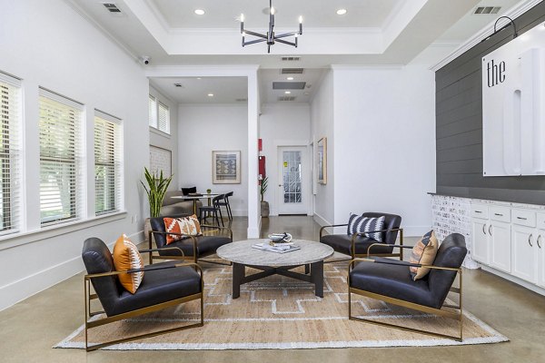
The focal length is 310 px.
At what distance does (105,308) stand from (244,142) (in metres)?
7.50

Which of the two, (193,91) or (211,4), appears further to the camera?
(193,91)

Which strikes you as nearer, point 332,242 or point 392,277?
point 392,277

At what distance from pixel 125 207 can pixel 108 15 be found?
2839mm

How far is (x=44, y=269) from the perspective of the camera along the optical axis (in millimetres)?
3350

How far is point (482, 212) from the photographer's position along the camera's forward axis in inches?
150

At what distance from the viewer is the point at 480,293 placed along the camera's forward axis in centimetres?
315

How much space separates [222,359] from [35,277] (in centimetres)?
244

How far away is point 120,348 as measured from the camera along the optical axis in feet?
7.07

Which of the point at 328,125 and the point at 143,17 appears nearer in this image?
the point at 143,17

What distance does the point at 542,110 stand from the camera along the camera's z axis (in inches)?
121

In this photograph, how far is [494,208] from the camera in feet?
11.8

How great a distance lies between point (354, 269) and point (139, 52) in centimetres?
484

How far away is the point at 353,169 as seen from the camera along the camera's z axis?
586 centimetres

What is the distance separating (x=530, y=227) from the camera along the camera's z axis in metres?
3.09

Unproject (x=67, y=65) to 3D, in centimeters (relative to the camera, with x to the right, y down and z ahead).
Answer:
(-247, -140, 371)

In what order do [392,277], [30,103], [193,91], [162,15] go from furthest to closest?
1. [193,91]
2. [162,15]
3. [30,103]
4. [392,277]

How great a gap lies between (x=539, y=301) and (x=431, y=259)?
1487mm

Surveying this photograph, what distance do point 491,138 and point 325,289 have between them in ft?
9.28

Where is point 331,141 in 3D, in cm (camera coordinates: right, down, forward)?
(117, -79, 604)

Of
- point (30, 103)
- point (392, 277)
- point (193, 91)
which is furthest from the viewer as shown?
point (193, 91)

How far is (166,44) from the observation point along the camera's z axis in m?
5.13

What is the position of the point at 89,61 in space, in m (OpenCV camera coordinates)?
(-2.46, -1.61, 4.12)
